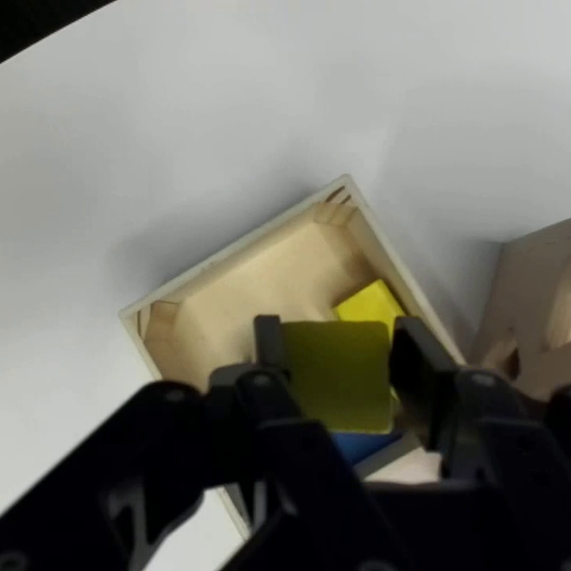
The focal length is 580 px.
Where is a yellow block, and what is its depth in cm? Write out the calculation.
Pixel: (339, 380)
Edges: (336, 320), (341, 432)
Size in pixels = √((341 − 336)² + (432 − 320)²) = 112 px
Real size ≈ 3.2 cm
Distance from the camera = focal length × real size ÷ size in pixels = 580 × 3.2 ÷ 112 = 16.6 cm
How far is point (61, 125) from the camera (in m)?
0.363
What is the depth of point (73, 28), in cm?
36.6
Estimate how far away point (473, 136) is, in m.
0.339
